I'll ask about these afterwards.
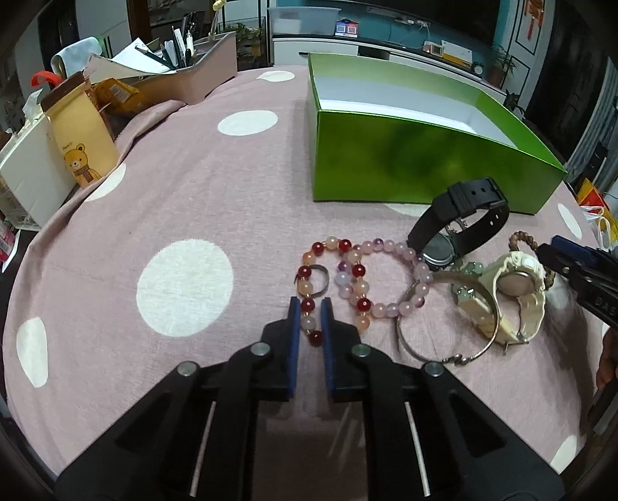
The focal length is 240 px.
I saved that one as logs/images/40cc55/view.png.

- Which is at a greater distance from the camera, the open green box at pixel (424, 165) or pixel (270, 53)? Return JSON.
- {"estimate": "pixel (270, 53)"}
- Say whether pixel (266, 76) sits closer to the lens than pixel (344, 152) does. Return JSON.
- {"estimate": false}
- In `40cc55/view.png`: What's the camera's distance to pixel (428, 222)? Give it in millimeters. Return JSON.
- {"estimate_mm": 128}
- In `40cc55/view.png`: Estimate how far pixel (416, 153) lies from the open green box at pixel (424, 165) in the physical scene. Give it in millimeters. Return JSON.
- {"estimate_mm": 13}
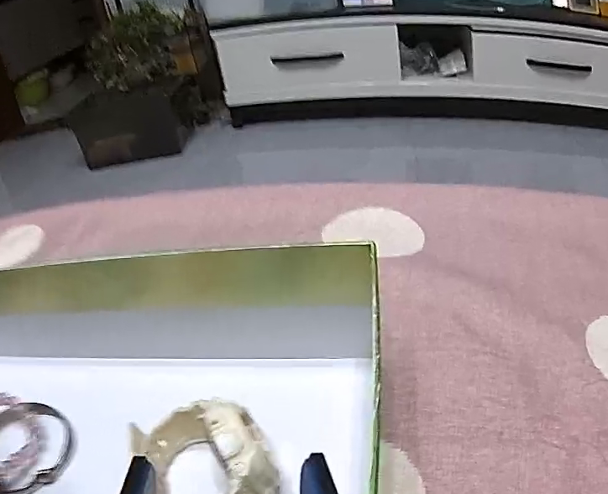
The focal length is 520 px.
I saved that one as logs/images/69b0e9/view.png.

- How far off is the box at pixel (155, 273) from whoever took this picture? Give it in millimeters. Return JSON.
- {"estimate_mm": 247}
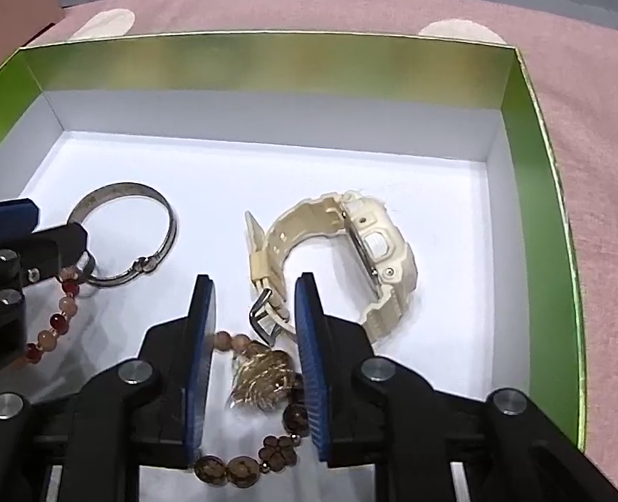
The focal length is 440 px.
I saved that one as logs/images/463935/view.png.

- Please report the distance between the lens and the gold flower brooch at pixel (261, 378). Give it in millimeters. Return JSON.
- {"estimate_mm": 162}
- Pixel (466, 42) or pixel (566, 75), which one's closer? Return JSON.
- {"estimate": "pixel (466, 42)"}
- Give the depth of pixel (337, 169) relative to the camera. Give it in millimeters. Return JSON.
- {"estimate_mm": 224}
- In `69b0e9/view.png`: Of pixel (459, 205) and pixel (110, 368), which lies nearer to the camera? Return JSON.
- {"estimate": "pixel (110, 368)"}
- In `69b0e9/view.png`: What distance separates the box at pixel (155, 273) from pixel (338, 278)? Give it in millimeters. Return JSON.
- {"estimate_mm": 89}
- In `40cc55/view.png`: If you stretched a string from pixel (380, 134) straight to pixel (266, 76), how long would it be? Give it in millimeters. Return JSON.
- {"estimate_mm": 364}
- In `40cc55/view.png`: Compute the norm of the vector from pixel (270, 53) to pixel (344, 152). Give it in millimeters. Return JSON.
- {"estimate_mm": 1805}
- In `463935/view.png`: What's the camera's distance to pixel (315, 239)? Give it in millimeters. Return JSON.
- {"estimate_mm": 204}
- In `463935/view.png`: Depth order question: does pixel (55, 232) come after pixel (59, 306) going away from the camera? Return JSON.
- {"estimate": false}
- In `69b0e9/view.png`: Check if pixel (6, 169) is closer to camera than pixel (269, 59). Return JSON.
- {"estimate": false}
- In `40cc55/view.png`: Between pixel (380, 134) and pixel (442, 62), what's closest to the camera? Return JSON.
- {"estimate": "pixel (380, 134)"}
